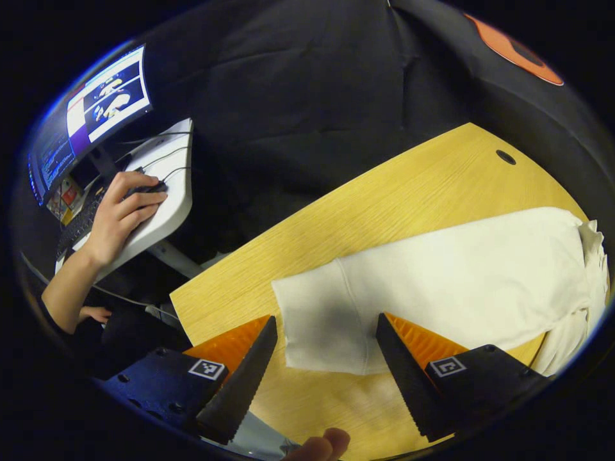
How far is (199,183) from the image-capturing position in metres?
0.713

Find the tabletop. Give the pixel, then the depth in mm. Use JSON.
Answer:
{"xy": [407, 186], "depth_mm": 211}

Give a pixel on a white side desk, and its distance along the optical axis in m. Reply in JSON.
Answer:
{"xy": [173, 186], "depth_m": 0.255}

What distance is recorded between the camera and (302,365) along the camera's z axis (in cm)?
12.2

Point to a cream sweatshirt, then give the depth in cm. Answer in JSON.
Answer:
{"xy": [471, 275], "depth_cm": 13.8}

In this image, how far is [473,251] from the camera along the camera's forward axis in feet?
0.491

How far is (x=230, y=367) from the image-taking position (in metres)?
0.071

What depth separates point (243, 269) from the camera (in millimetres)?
170

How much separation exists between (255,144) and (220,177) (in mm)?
205

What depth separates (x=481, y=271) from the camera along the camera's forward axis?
13.7cm

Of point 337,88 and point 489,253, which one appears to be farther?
point 337,88

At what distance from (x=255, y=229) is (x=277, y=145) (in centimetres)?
51.1

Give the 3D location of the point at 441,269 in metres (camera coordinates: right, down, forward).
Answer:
(0.116, 0.038, 0.148)

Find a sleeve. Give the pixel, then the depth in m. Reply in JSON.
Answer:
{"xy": [321, 320], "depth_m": 0.141}

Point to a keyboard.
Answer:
[77, 224]

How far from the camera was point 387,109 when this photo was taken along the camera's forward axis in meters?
0.533

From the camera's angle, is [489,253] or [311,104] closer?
[489,253]

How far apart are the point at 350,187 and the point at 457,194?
0.135 meters

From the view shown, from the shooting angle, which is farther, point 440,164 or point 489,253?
point 440,164

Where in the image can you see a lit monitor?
(93,115)

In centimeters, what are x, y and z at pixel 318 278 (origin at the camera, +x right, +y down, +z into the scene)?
(0.8, 4.4, 15.8)

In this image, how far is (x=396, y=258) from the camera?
15.9cm

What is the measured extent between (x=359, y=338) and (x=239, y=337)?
8.6cm
